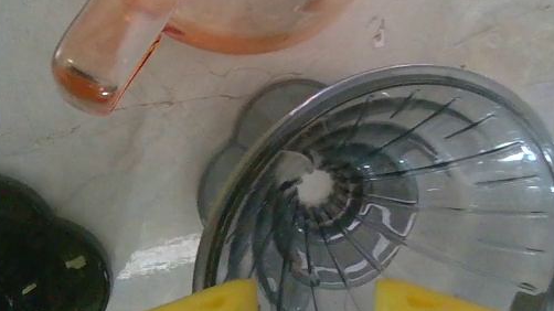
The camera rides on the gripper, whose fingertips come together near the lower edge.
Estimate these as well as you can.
1. what sideways move puts the gripper in line with the ribbed cone at (x=385, y=203)? Measure in cm. No need to be exact. Tell me briefly.
3 cm right.
2. How much farther forward along the tool axis is the ribbed cone at (x=385, y=203) than the fingertips? Measure in cm. No need to be exact. Tell me briefly.
8 cm ahead.
3. From the jaws, how far left or right is the dark lid at (x=21, y=258)? Measure in cm. No need to be exact. Tell me briefly.
About 10 cm left, I think.
4. At what distance from the camera does the dark lid at (x=21, y=258) appear? Measure in cm. No need to be exact. Tell me briefly.
Approximately 15 cm.
